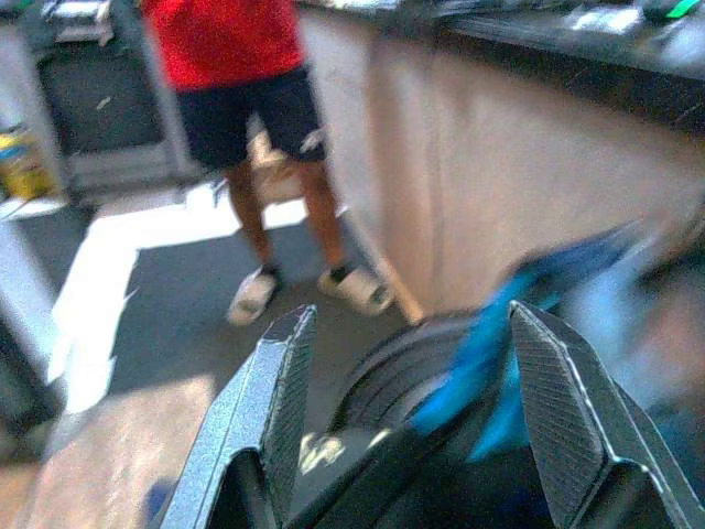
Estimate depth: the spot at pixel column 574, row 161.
Approximately 23.7 inches.
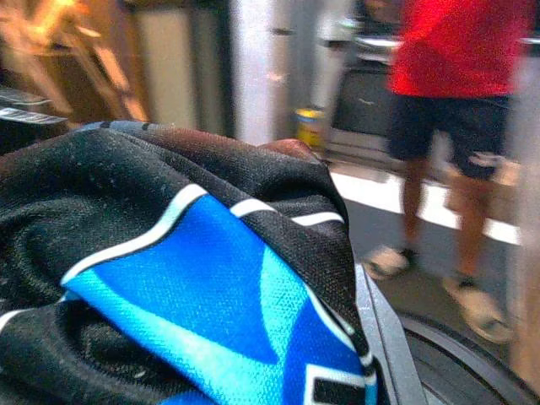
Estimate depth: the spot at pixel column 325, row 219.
Approximately 3.0 inches.
